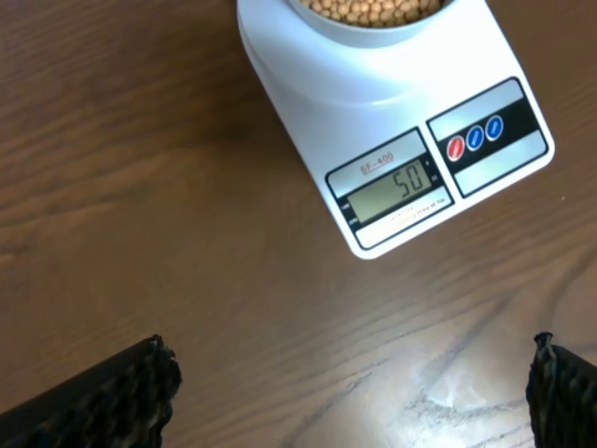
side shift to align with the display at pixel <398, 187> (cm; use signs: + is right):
2.7
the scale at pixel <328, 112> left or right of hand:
left
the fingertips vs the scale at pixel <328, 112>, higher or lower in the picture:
lower
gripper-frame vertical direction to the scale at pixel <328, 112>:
up
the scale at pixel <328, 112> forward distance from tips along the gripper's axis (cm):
18.3
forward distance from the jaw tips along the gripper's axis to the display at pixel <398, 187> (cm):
17.0
